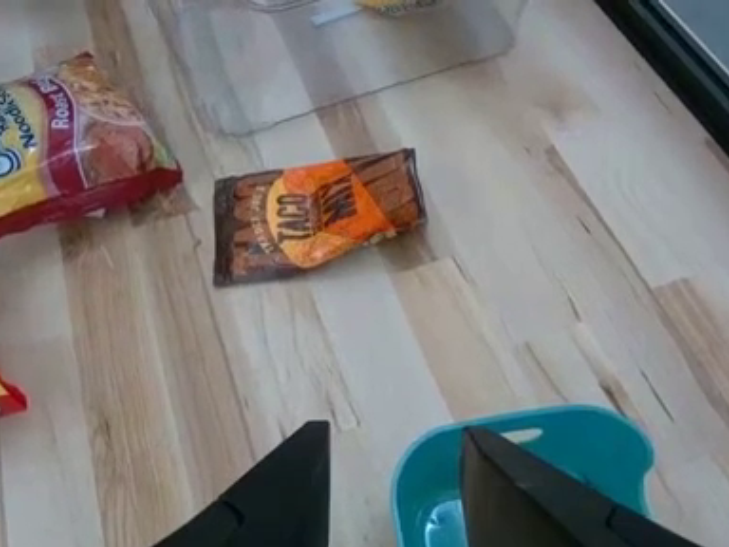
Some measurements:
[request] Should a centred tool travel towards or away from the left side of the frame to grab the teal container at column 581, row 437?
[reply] away from
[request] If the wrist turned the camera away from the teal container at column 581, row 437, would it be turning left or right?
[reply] left
